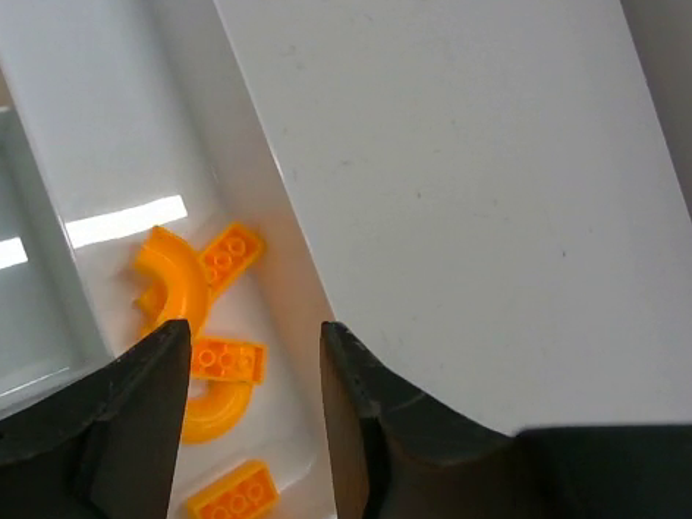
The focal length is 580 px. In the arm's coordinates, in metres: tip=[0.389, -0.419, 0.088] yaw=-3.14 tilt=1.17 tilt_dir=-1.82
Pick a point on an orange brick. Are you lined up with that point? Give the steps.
Orange brick: at (241, 497)
Going straight down, the gripper lands at: (165, 352)
Gap right in the picture ≈ 0.027 m
Gap up in the picture ≈ -0.053 m
Picture right, in the arm's axes = (cos(yaw), sin(yaw)) = (cos(-3.14), sin(-3.14)) = (-1.000, -0.002)
Picture up, in the arm's axes = (-sin(yaw), cos(yaw)) = (0.002, -1.000)
Move = gap right * picture right + gap up * picture up = 0.027 * (-1.000, -0.002) + (-0.053) * (0.002, -1.000) = (-0.027, 0.053) m
Target = tip + move = (0.389, -0.419) + (-0.027, 0.053) = (0.362, -0.366) m
Distance to move = sqrt((-0.027)^2 + 0.053^2) = 0.059 m
Lined up (within 0.02 m)? 0.059 >= 0.02, so no
